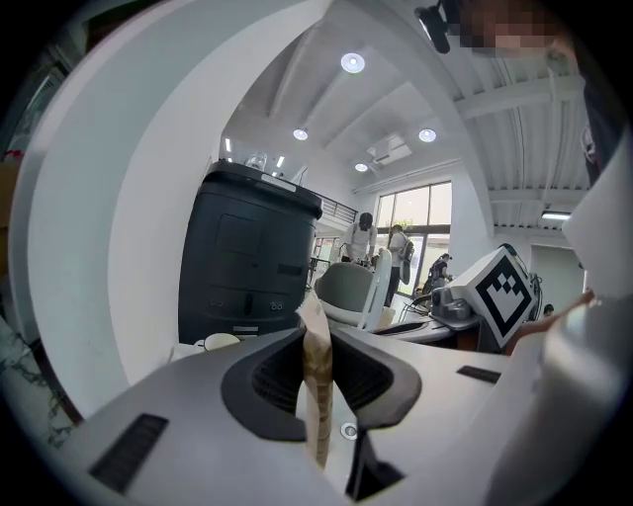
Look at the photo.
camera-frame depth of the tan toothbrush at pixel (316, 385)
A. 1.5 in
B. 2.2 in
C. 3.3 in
C

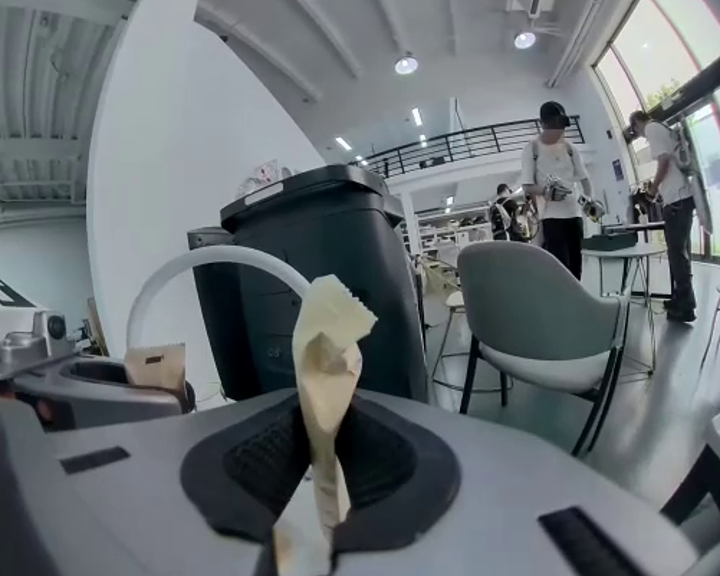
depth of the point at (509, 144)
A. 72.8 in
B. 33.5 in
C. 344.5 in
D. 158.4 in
D

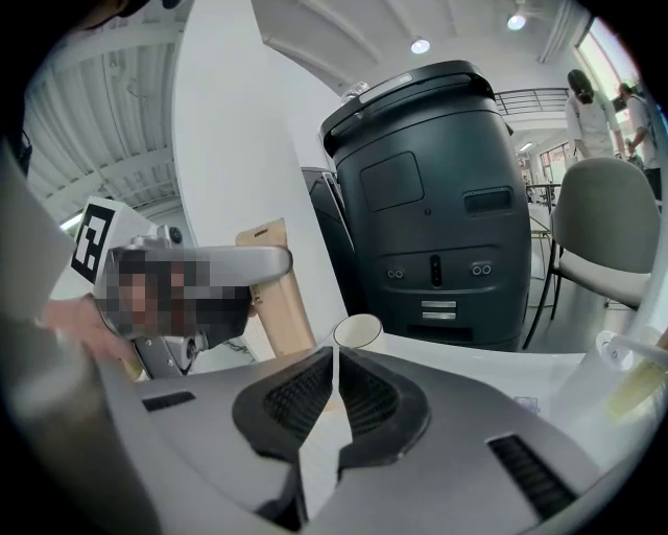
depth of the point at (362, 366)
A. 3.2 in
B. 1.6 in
A

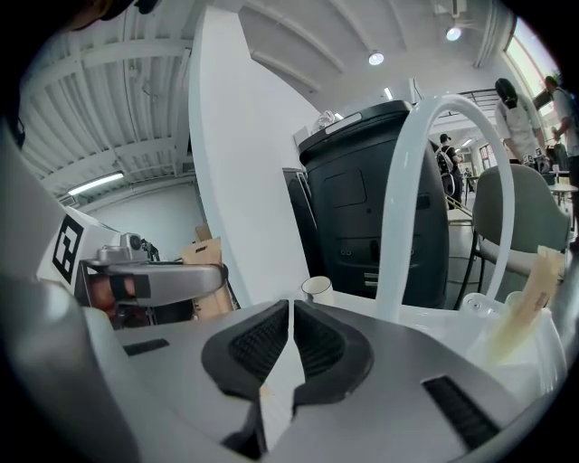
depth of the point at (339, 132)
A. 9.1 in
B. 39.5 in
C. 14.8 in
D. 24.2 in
C

